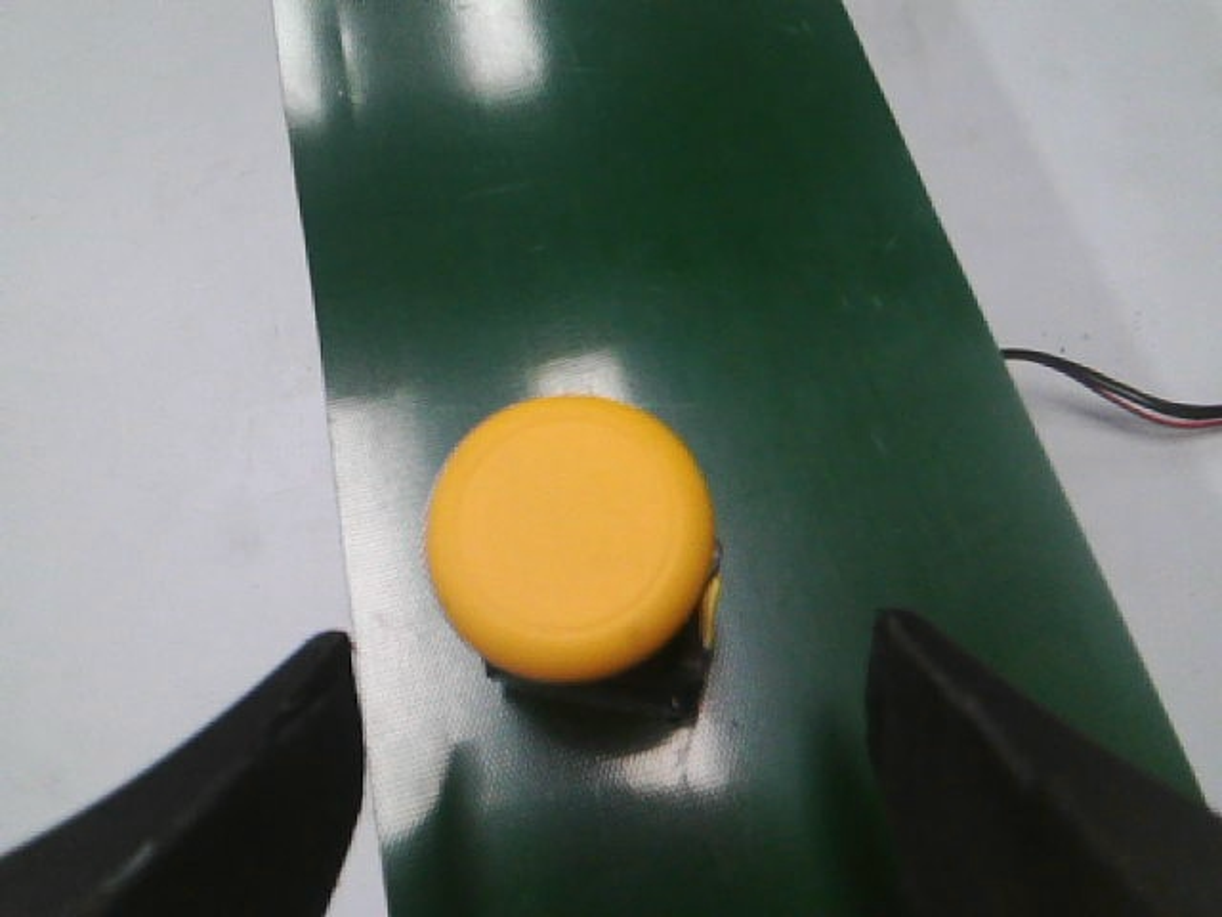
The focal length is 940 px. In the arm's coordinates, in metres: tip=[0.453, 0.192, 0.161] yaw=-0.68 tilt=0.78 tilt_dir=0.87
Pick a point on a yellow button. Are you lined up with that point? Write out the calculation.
Yellow button: at (569, 539)
Going straight down, the gripper lands at: (622, 751)
Offset right in the picture ≈ -0.007 m
Offset up in the picture ≈ 0.019 m
Picture right, in the arm's axes = (cos(yaw), sin(yaw)) = (cos(-0.68), sin(-0.68)) = (0.778, -0.629)
Picture up, in the arm's axes = (-sin(yaw), cos(yaw)) = (0.629, 0.778)
Move = offset right × picture right + offset up × picture up = -0.007 × (0.778, -0.629) + 0.019 × (0.629, 0.778) = (0.007, 0.019) m
Target = tip + move = (0.453, 0.192) + (0.007, 0.019) = (0.460, 0.211) m
Length of the move = √(0.007² + 0.019²) = 0.02025 m
Lined up (within 0.02 m)? 0.02025 ≥ 0.02, so no
